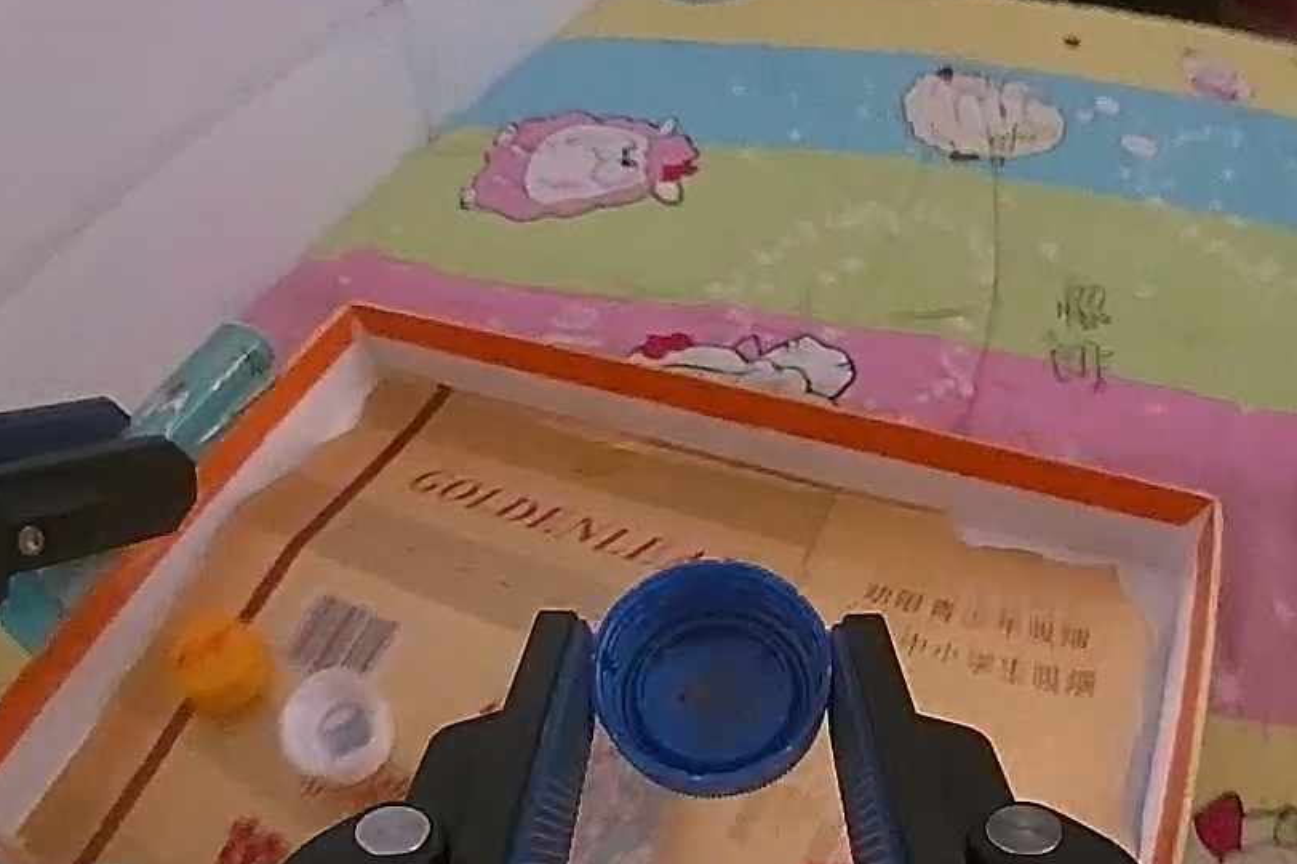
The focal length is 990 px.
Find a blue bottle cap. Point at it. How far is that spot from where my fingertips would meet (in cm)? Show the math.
Where the fingertips would meet: pixel (725, 657), depth ≈ 12.9 cm
Blue bottle cap: pixel (714, 664), depth ≈ 12.4 cm
Ahead = object depth - fingertip depth = 12.4 - 12.9 = -0.5 cm
Right of the fingertips ≈ -0.2 cm
Down from the fingertips ≈ -0.1 cm
Distance = √(ahead² + right² + down²) = √((-0.5)² + (-0.2)² + (-0.1)²) = 0.5 cm
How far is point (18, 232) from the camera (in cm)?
30.3
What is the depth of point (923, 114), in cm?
49.2
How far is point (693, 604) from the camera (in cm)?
12.7
